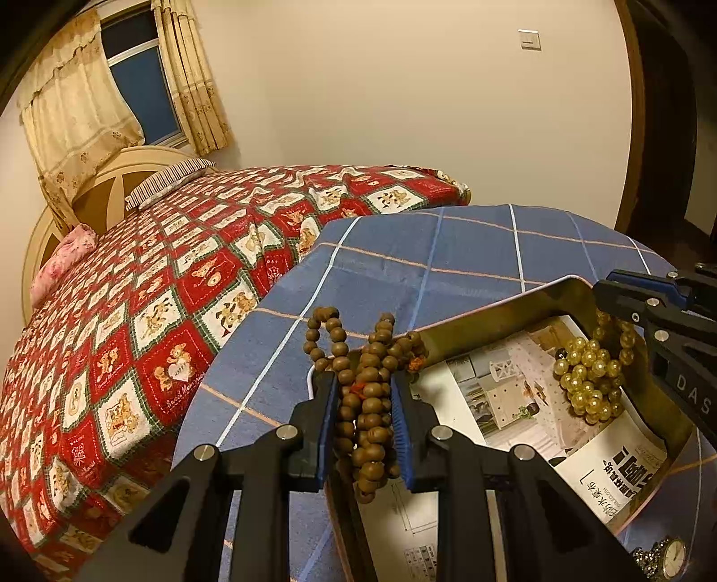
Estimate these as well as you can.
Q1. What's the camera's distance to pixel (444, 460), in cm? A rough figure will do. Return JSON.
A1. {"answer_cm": 7}

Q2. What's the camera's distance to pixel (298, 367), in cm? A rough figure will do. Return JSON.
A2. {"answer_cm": 20}

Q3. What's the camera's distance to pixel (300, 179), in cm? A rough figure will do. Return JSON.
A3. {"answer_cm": 56}

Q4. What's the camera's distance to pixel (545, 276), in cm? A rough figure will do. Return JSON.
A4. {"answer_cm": 22}

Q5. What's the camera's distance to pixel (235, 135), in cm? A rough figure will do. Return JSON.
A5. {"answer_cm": 175}

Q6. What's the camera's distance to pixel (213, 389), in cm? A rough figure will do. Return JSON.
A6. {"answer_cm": 19}

